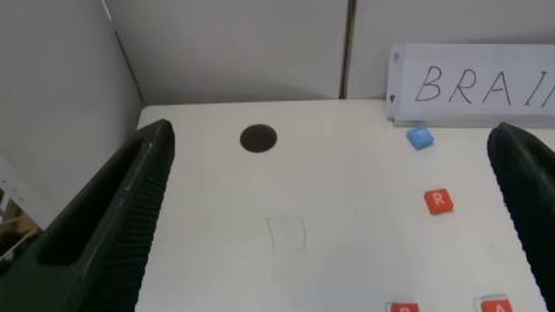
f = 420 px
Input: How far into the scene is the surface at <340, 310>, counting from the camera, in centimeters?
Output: Around 50.0 cm
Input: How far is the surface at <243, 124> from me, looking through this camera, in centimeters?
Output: Around 68.7 cm
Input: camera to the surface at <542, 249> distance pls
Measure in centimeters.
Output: Around 9.2 cm
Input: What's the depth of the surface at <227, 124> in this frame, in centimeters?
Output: Around 68.8 cm
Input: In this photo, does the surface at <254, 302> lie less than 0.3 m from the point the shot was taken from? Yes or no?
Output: No
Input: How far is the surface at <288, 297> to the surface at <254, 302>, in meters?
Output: Around 0.041 m
